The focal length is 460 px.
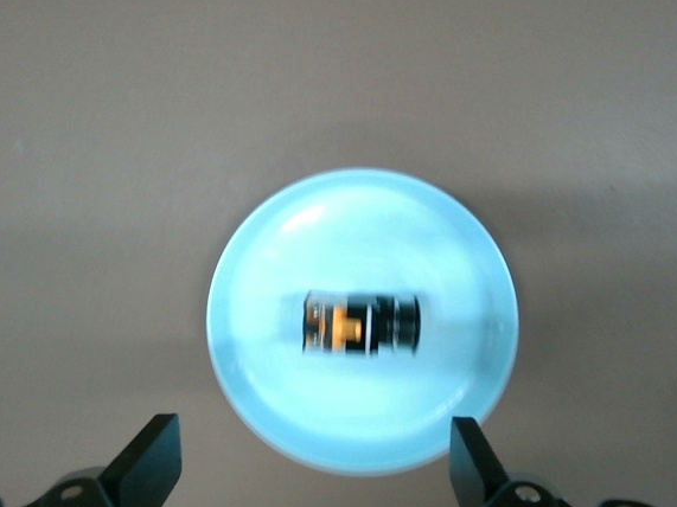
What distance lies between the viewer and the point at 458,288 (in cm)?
27.6

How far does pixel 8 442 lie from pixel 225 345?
178 millimetres

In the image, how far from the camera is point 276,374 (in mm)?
292

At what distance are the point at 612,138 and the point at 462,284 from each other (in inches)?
4.85

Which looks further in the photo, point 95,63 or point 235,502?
point 235,502

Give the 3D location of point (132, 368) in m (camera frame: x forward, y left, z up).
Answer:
(0.304, 0.138, -0.077)

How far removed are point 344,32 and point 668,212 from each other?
0.221m

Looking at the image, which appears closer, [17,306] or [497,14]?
[497,14]

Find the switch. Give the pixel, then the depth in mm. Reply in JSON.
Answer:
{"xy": [362, 325], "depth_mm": 255}

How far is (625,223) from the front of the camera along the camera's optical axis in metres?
0.274

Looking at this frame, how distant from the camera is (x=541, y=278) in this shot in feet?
0.923

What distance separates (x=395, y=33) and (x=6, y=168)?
0.257 meters

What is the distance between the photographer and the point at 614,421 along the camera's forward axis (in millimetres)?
288

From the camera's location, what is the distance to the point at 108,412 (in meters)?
0.309

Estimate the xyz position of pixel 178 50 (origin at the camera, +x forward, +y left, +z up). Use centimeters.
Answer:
(28.0, 9.7, 12.2)

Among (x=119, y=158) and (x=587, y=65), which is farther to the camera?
(x=119, y=158)

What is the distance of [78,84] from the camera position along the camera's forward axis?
11.28 inches

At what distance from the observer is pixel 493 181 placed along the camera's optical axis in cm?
27.7
